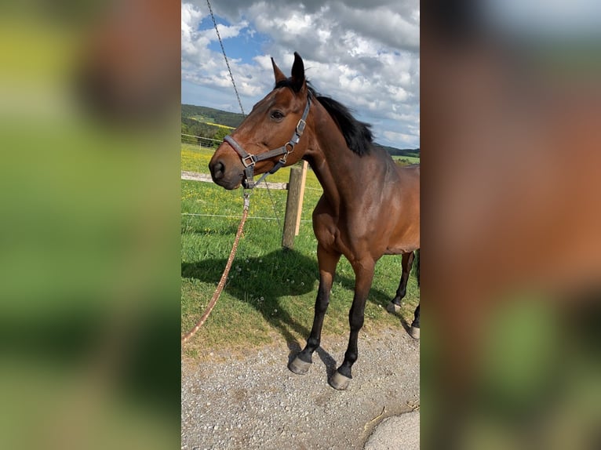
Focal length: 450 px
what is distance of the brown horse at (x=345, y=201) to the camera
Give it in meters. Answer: 2.858 meters or so.
